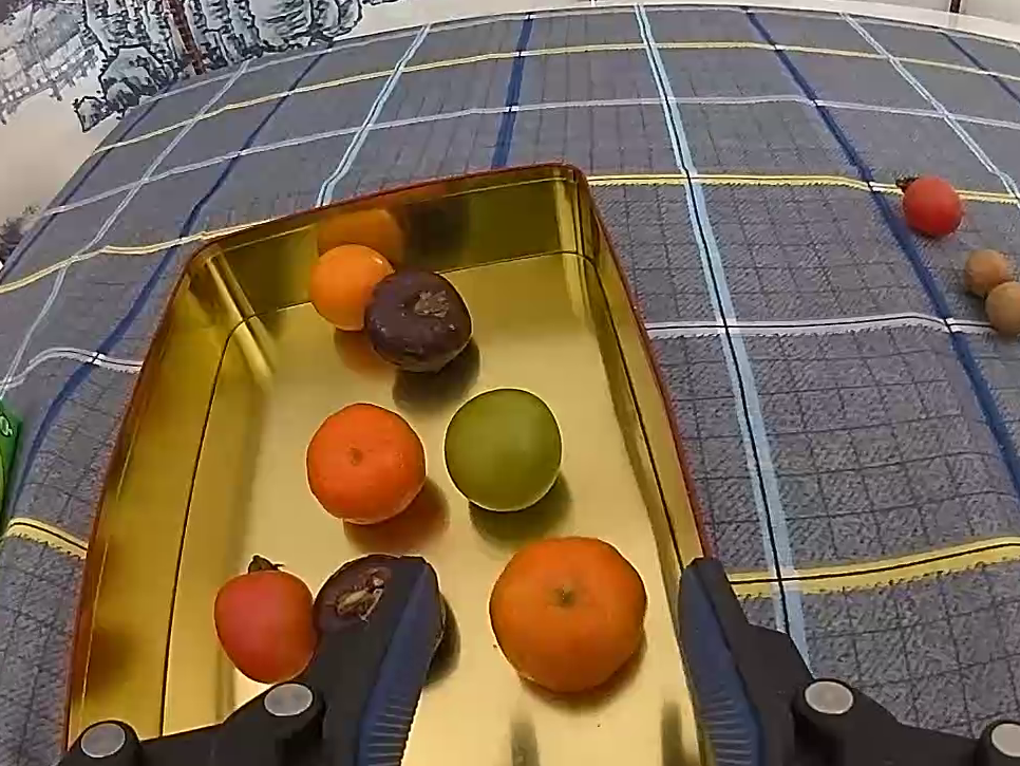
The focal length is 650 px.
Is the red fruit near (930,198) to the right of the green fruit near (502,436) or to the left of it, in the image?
Right

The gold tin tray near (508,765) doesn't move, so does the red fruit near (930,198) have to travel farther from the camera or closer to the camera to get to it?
Closer

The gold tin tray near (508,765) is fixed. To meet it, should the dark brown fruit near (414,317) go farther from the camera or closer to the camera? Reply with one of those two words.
Closer

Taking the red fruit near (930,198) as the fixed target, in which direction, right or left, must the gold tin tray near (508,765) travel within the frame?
Right

